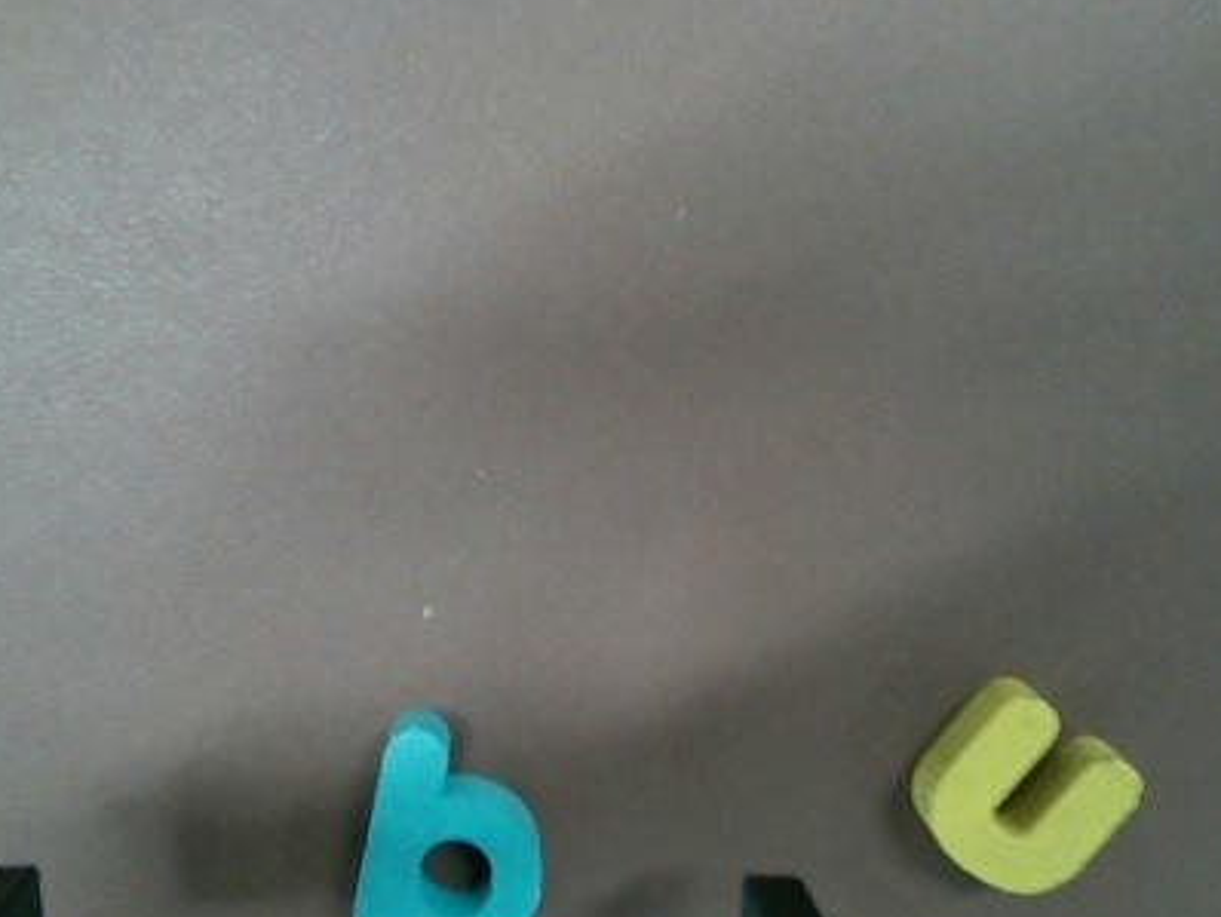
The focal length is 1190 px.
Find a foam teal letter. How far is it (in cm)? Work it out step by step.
Location: (427, 805)
Edges: (369, 822), (540, 858)
Apparent span = sqrt((540 - 369)^2 + (858 - 822)^2) = 175 px
True span ≈ 2.4 cm
Depth = focal length * true span / apparent span = 1190 * 2.4 / 175 = 16.3 cm
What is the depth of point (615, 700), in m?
0.164
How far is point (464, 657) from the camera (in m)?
0.164
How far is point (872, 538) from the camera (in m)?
0.159
